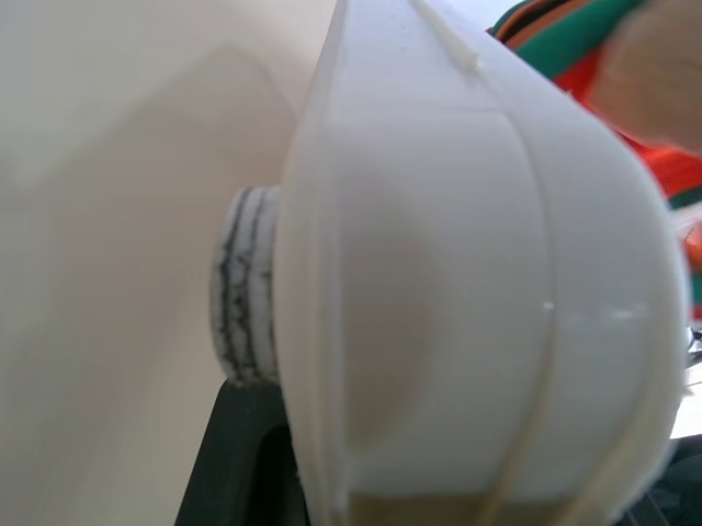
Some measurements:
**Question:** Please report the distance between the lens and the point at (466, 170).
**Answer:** 79 mm.

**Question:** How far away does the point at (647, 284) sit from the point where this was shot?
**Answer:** 76 mm.

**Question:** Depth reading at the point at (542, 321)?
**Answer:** 74 mm.

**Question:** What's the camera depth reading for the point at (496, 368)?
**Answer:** 74 mm.

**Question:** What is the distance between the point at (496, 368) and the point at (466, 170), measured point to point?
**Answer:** 36 mm.

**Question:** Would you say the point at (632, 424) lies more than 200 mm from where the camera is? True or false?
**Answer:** False.

